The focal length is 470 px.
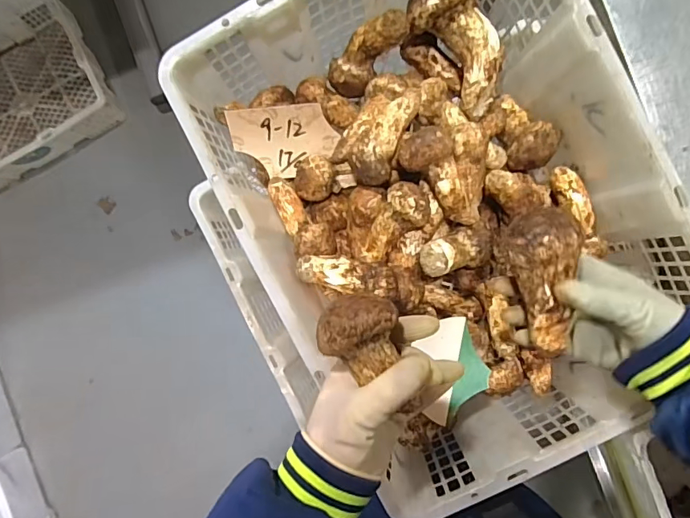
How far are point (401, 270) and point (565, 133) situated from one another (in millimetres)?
223

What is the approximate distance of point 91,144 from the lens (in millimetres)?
1205

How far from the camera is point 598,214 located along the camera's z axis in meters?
0.500

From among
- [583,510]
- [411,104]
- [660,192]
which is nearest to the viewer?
[660,192]

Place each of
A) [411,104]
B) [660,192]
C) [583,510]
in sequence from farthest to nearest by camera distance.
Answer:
[583,510] → [411,104] → [660,192]

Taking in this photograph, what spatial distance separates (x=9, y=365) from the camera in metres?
1.258

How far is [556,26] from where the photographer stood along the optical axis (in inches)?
16.78

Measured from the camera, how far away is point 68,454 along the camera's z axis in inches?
49.41

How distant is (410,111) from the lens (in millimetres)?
473

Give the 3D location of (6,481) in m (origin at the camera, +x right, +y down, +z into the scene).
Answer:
(-0.848, 0.558, 1.161)

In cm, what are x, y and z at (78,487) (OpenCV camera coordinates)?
(-71.6, 61.6, 124.5)

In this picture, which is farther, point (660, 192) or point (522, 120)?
point (522, 120)

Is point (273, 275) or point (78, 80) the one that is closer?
point (273, 275)

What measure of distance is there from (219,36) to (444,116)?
238 mm

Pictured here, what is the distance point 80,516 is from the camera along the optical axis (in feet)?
4.045

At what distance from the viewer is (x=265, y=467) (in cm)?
32.7

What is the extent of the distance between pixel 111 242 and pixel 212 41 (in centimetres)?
95.5

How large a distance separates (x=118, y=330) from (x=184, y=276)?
22.5 centimetres

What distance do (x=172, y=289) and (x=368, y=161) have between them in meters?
0.934

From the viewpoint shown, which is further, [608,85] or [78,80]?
[78,80]

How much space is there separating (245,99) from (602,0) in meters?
0.367

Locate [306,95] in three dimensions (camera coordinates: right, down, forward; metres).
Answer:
(-0.043, -0.178, 0.528)

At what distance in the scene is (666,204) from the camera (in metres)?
0.402
